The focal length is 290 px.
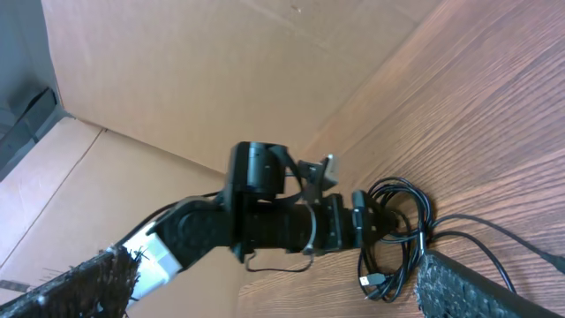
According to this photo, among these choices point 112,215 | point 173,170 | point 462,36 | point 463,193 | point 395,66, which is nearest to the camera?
point 463,193

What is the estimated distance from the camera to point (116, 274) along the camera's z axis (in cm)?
8.1

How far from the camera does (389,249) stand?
43.1 centimetres

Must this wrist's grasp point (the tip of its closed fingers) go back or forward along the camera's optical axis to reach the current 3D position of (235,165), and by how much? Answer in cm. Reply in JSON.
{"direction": "forward", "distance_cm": 22.5}

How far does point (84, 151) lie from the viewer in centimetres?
104.2

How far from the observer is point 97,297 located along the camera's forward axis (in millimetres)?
73

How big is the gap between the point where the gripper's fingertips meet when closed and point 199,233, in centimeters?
21.5

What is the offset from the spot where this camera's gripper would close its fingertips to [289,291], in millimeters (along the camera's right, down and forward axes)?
(21, 278, 575)

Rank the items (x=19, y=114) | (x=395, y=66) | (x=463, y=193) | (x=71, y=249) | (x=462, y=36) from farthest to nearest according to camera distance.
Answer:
(x=19, y=114) → (x=71, y=249) → (x=395, y=66) → (x=462, y=36) → (x=463, y=193)

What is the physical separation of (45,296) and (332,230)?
31.6 cm

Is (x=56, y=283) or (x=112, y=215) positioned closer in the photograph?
(x=56, y=283)

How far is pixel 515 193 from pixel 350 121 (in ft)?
1.360

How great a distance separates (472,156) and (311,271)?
1.287ft

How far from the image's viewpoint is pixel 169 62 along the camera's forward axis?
29.30 inches

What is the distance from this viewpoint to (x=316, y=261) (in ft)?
1.989

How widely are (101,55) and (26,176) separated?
1.763ft

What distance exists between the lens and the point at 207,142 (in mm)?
998

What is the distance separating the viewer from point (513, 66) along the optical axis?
0.351 m

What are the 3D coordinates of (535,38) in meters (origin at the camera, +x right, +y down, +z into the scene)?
(0.305, -0.142, 0.339)

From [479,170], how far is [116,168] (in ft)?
3.621

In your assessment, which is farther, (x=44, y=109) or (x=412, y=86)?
(x=44, y=109)

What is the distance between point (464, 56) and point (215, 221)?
0.430m

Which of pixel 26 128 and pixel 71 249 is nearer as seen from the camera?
pixel 71 249

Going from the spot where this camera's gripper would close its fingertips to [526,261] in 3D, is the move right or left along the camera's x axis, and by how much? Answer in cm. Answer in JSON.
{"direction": "right", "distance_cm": 23.5}

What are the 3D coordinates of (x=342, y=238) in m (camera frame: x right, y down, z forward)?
(0.074, 0.096, 0.339)

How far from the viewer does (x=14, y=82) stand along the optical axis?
2.928 meters

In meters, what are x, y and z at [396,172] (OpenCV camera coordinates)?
(0.194, 0.025, 0.475)
